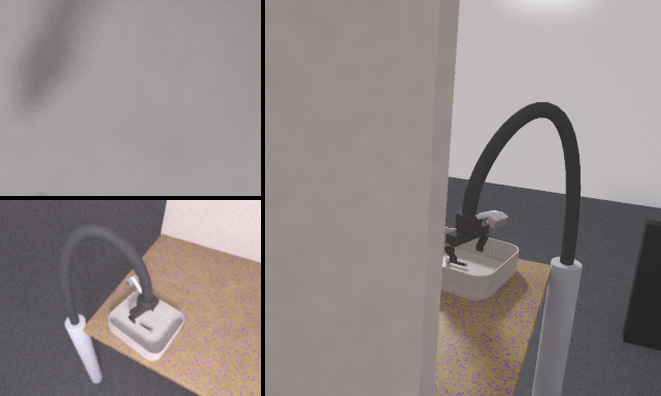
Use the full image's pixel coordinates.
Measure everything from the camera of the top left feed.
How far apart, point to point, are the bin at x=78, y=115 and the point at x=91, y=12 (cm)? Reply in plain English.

The 3D distance between the bin at x=78, y=115 and the point at x=91, y=12 comes to 4.3 cm.

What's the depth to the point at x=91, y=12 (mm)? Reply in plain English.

The point at x=91, y=12 has a depth from the camera of 166 mm.

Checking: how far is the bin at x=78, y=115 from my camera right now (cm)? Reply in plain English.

Looking through the camera, the bin at x=78, y=115 is about 17.6 cm away.

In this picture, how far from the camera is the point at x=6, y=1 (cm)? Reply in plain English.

In camera coordinates, the point at x=6, y=1 has a depth of 16.1 cm.

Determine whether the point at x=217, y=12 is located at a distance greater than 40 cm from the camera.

No

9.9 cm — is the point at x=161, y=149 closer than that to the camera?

No

